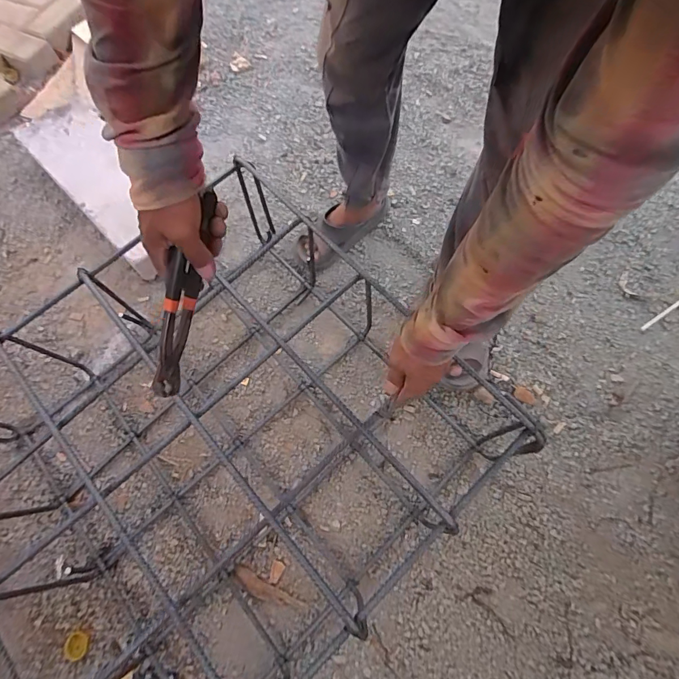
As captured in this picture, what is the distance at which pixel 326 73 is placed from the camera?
2.041 ft

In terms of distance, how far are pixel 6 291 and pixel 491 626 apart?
118.8 centimetres

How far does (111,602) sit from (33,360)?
0.505m

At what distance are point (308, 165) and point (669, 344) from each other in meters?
0.891

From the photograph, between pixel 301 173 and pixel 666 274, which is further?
pixel 301 173

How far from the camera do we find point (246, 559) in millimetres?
722

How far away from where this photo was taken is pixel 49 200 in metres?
1.032

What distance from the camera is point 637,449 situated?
29.32 inches

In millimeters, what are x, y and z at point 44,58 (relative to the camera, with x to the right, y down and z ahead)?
(-852, -813, 1181)

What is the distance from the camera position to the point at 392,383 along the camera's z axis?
1.775 ft

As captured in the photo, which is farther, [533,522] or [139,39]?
[533,522]

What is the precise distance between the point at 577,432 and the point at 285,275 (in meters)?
0.680

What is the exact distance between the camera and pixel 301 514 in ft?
2.459

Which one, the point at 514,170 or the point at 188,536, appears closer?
the point at 514,170

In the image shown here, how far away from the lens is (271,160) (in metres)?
1.055

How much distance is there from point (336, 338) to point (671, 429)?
2.142 feet

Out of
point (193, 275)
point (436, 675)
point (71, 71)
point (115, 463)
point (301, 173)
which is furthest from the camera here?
point (71, 71)

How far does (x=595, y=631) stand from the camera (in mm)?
652

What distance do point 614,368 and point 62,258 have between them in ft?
4.016

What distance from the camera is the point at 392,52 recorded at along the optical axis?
0.575 metres

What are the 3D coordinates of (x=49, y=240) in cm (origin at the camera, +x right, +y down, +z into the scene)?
(-69.7, -23.8, 98.2)

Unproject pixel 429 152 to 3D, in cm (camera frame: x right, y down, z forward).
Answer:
(22.8, -47.1, 103.0)

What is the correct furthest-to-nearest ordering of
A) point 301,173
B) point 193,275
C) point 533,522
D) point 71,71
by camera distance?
1. point 71,71
2. point 301,173
3. point 533,522
4. point 193,275
